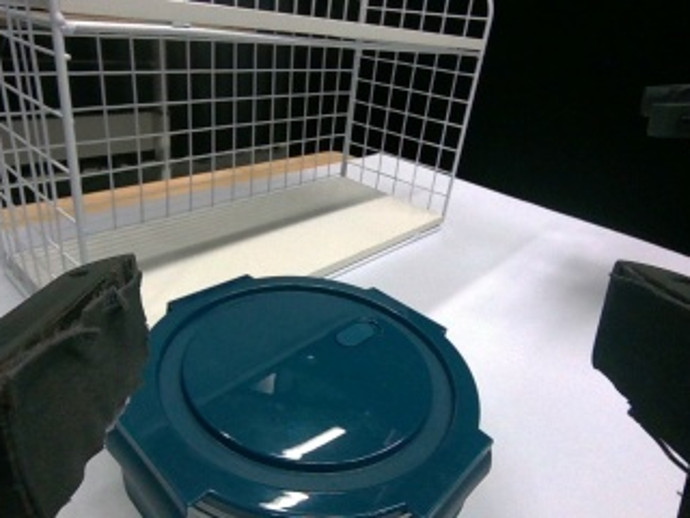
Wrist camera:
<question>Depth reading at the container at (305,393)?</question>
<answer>About 188 millimeters.</answer>
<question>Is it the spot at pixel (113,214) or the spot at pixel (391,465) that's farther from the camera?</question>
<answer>The spot at pixel (113,214).</answer>
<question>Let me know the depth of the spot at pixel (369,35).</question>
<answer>About 323 millimeters.</answer>
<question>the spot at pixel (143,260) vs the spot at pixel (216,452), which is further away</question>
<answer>The spot at pixel (143,260).</answer>
